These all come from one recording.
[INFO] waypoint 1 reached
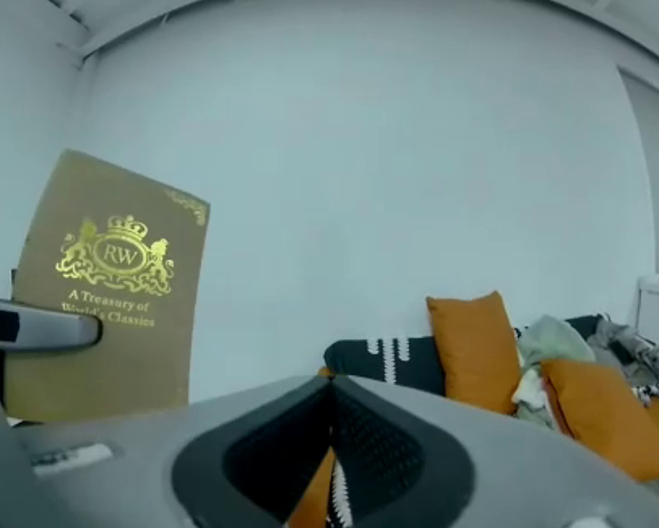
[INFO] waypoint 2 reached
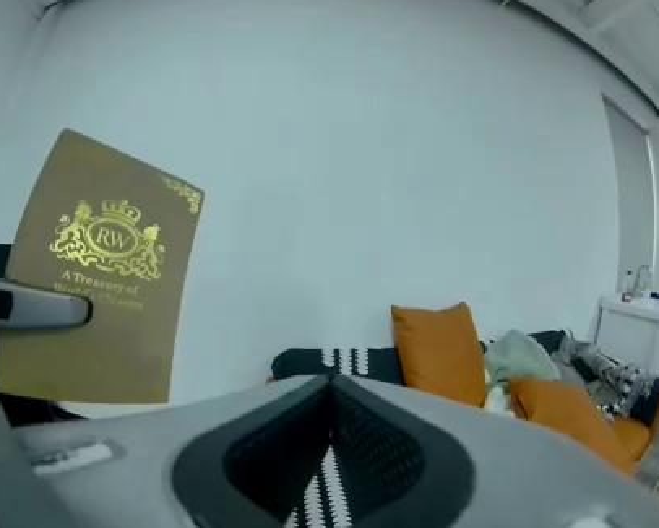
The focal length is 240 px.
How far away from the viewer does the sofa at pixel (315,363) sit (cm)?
88.2 cm
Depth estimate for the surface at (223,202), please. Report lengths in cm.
88.7 cm
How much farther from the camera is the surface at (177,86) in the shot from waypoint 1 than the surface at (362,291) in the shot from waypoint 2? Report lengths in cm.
17.1 cm
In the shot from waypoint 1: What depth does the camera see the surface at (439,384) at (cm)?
91.2 cm
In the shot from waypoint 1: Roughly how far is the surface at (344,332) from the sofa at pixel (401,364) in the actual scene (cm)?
27.9 cm
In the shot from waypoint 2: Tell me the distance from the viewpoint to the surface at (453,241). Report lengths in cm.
96.6 cm
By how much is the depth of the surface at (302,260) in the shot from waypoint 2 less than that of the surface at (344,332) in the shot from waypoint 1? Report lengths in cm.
14.5 cm
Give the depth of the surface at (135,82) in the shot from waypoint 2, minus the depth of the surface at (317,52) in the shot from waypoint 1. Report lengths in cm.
-23.3 cm
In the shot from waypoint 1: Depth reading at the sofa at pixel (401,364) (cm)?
96.3 cm
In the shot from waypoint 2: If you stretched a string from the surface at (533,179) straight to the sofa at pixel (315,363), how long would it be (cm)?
134.4 cm
